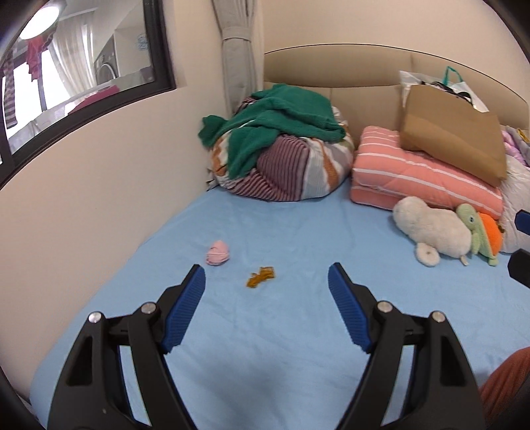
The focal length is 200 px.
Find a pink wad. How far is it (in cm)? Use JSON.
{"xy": [218, 254], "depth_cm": 52.5}
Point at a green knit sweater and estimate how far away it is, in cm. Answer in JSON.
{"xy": [288, 109], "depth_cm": 66.3}
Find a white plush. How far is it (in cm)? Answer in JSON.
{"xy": [437, 230], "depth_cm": 40.3}
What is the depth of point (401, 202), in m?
0.50
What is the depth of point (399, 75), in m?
0.62
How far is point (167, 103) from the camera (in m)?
0.63
